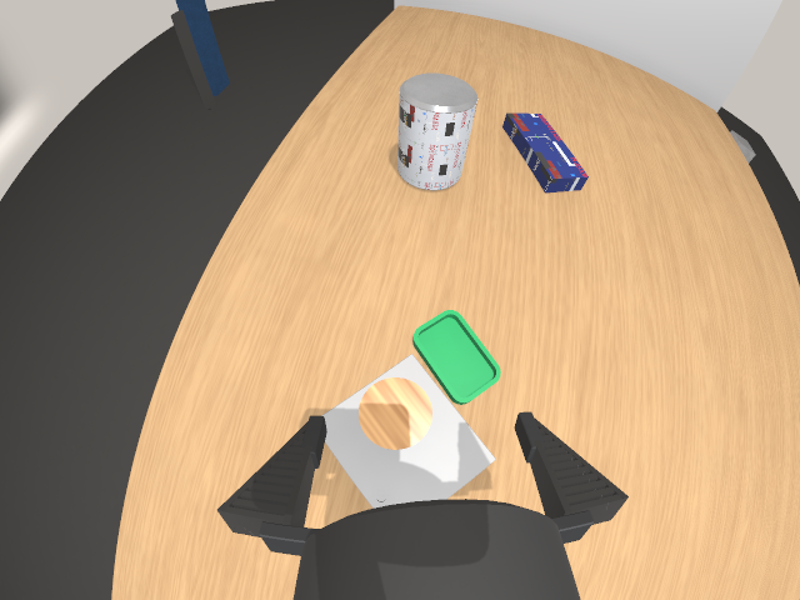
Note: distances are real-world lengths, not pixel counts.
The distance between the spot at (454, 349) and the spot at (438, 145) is 18.7 cm.
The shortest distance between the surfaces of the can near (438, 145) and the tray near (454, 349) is 14.3 cm.
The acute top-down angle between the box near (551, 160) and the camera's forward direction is 16 degrees.
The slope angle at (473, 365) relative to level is 0 degrees.
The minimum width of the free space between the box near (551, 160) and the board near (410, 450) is 25.2 cm.
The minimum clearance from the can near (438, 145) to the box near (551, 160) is 9.0 cm.
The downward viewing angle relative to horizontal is 65 degrees.
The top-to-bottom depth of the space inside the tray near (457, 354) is 0.8 cm.
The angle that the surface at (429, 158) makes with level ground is 90 degrees.
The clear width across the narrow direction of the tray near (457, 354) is 3.9 cm.
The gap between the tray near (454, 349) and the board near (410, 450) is 0.5 cm.
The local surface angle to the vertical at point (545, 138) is 90 degrees.
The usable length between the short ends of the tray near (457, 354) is 6.6 cm.
